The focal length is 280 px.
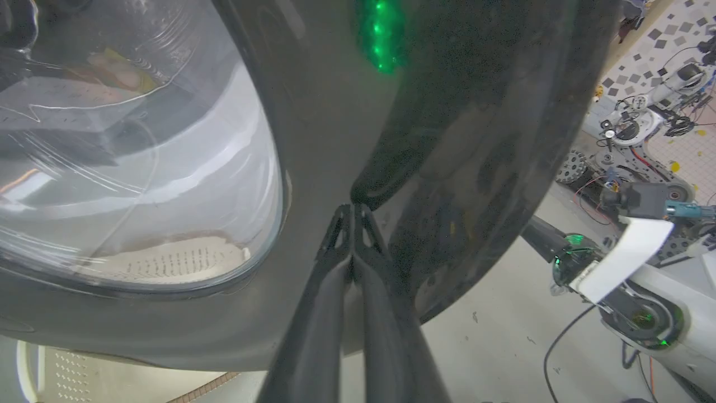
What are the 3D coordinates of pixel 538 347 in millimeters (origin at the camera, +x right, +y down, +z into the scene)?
(497, 413, 721)

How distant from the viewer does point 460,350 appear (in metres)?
0.656

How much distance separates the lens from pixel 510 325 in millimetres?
749

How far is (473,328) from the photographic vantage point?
708mm

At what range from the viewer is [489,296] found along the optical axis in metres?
0.794

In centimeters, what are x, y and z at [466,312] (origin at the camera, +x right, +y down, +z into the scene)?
(30.1, 31.6, 73.7)

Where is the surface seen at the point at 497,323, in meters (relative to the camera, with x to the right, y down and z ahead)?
(0.391, 0.352, 0.741)

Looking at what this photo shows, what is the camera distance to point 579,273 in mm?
280

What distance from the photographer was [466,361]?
2.102ft

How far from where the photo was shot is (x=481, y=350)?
67.4 centimetres

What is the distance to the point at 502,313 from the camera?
0.768m

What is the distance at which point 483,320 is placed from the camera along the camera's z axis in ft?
2.409
